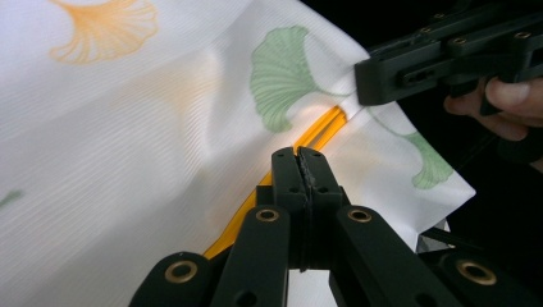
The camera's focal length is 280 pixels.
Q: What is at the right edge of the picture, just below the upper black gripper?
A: A person's hand
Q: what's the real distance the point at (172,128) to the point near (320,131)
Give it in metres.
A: 0.074
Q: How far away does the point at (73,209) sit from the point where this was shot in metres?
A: 0.090
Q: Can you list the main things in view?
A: Leaf-patterned white fabric, an orange strip, two black grippers, a hand
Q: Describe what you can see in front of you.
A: A white fabric item printed with green and yellow-orange leaves fills much of the view, with a bright orange strip running along it. Your black gripper jaws are at the strip, and another black gripper with a hand beside it is at the upper right. The background behind the fabric is dark.
